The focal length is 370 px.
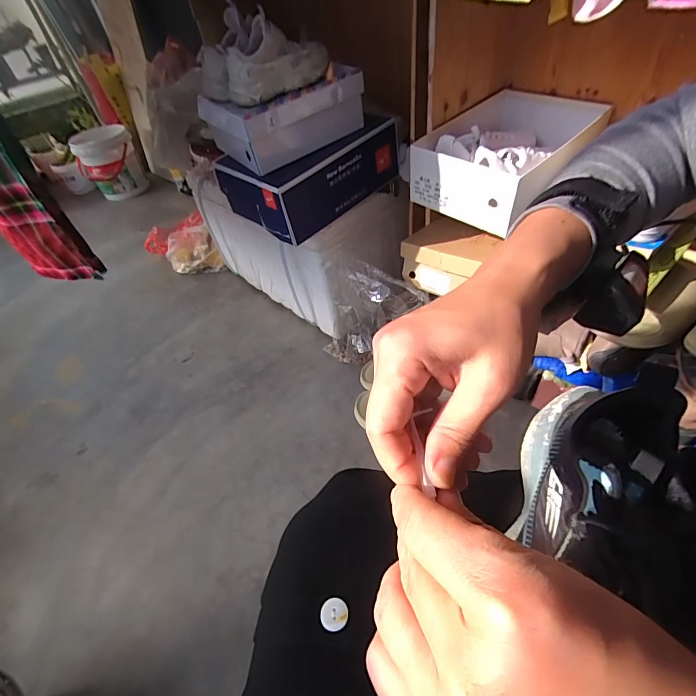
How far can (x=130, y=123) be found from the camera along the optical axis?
161.2 centimetres

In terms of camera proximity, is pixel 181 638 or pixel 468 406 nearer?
pixel 468 406

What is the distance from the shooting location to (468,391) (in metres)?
0.175

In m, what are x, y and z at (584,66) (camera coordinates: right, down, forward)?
(0.404, -0.480, 0.635)

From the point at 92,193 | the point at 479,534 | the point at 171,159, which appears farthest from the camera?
the point at 92,193

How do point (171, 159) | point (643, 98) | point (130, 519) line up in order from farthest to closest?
1. point (171, 159)
2. point (130, 519)
3. point (643, 98)

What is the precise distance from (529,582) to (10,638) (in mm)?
937

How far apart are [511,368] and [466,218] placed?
52.5 centimetres

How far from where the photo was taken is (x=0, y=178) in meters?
0.514

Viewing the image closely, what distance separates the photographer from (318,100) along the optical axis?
0.646 m

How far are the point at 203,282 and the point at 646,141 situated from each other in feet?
3.959

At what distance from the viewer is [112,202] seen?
66.11 inches

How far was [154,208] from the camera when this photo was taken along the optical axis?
154.1 cm

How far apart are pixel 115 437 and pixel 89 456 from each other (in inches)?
2.47

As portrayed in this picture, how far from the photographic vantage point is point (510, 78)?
0.734 metres

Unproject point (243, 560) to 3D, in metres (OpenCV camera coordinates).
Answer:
(-0.192, 0.391, 0.685)

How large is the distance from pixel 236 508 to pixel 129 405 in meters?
0.421

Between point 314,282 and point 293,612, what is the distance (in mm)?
694

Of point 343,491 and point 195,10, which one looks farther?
point 195,10

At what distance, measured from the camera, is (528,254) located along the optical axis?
20.2 centimetres

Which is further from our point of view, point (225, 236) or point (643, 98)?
point (225, 236)

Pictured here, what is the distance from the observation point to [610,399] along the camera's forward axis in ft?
0.878

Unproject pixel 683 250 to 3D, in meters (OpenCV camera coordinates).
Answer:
(0.463, -0.135, 0.514)
